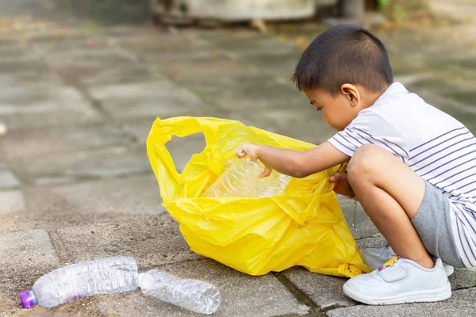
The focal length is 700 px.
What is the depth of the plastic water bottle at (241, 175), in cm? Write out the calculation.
Opposite edges: (203, 196), (290, 178)
Physical span: about 35.5 cm
Span in the image = sqrt((290 - 203)^2 + (196 - 178)^2) = 89 px
Depth = focal length * physical span / span in the image = 700 * 35.5 / 89 = 279.2 cm
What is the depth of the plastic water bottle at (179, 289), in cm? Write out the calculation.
Opposite edges: (137, 280), (221, 302)
Physical span: about 29.2 cm
Span in the image = sqrt((221 - 137)^2 + (302 - 280)^2) = 87 px
Depth = focal length * physical span / span in the image = 700 * 29.2 / 87 = 234.9 cm
